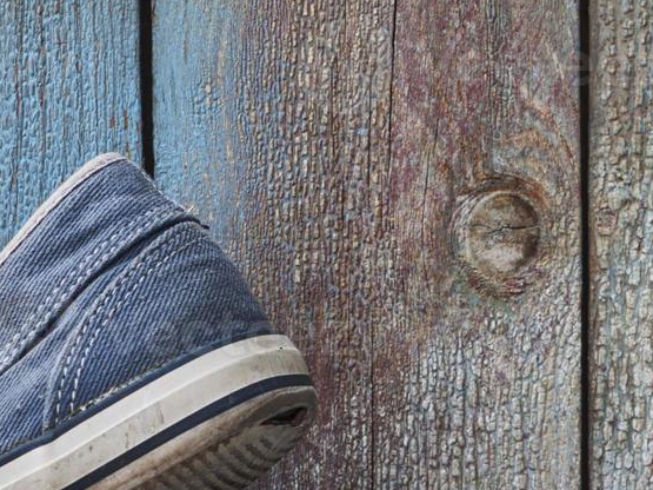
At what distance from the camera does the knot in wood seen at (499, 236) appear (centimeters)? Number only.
42.6
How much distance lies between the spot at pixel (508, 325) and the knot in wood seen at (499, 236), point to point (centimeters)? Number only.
2.5
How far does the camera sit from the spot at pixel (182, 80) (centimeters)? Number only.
42.5
